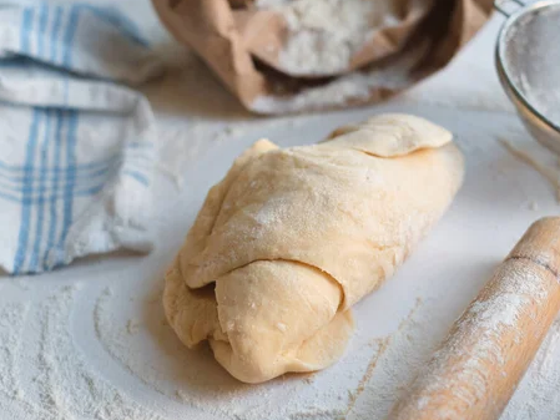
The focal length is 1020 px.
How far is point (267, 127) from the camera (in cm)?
76.5
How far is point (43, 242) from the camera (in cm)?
67.2
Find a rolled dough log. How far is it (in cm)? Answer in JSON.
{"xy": [306, 242], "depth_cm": 59.2}
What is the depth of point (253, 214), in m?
0.610
